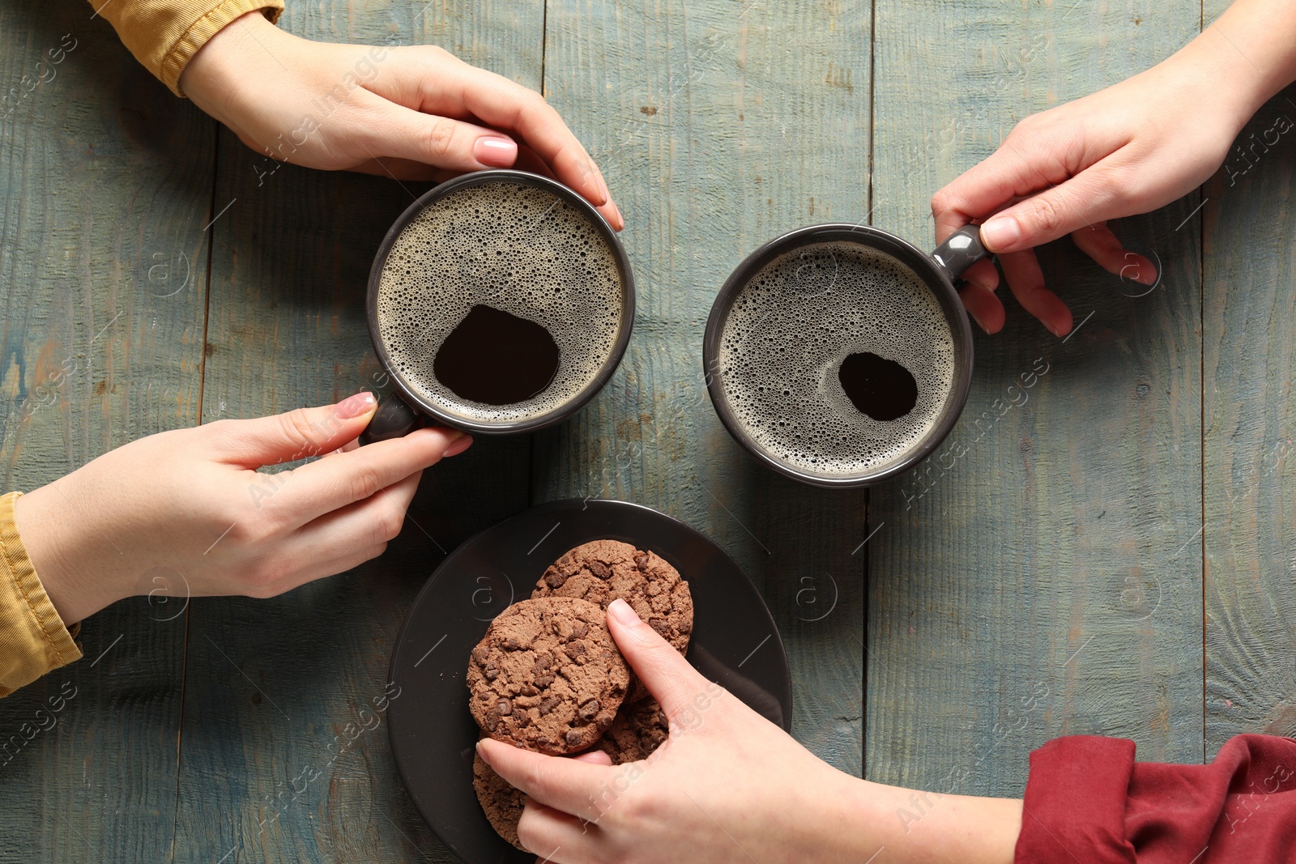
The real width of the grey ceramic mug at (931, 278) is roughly 9.5 cm.
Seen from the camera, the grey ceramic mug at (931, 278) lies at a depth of 40.7 cm.
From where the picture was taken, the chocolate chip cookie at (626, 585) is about 41.8 cm away.
